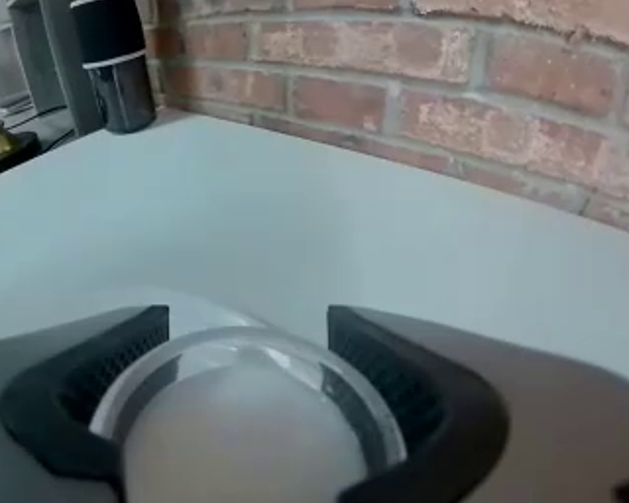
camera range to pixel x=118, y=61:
0.26 meters
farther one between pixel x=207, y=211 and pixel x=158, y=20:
pixel x=158, y=20
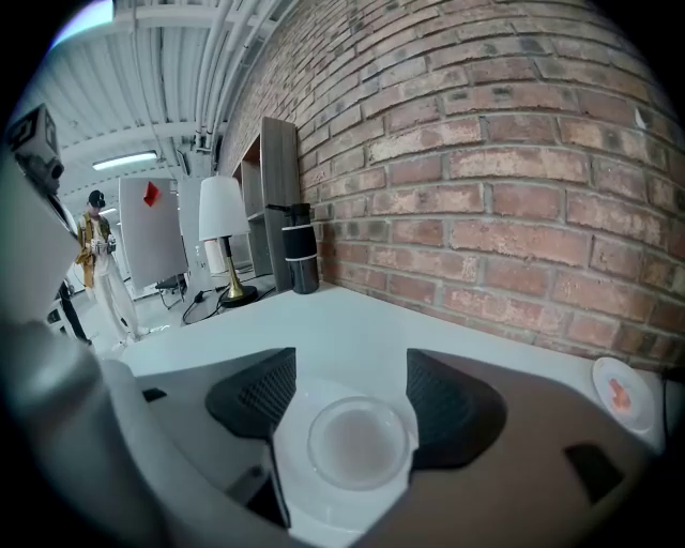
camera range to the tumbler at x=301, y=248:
0.41 meters
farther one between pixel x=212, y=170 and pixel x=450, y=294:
pixel x=212, y=170
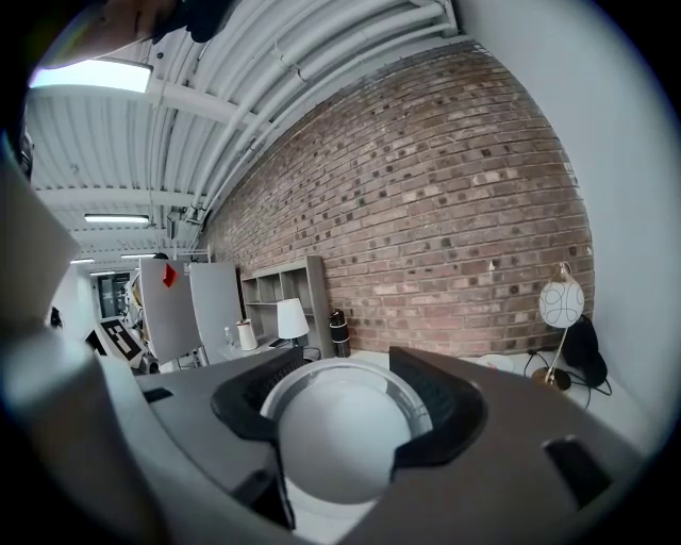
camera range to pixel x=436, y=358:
0.07 meters
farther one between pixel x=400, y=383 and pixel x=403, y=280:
pixel x=403, y=280
